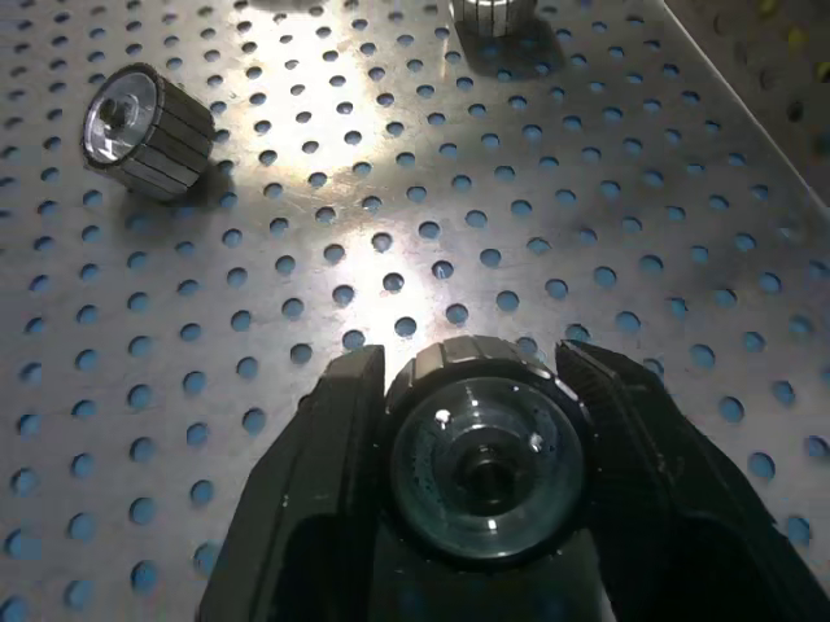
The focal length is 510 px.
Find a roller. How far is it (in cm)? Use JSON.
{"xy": [142, 114], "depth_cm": 15.2}
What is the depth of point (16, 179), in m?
0.179
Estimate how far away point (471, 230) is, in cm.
15.6
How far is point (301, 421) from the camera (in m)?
0.079
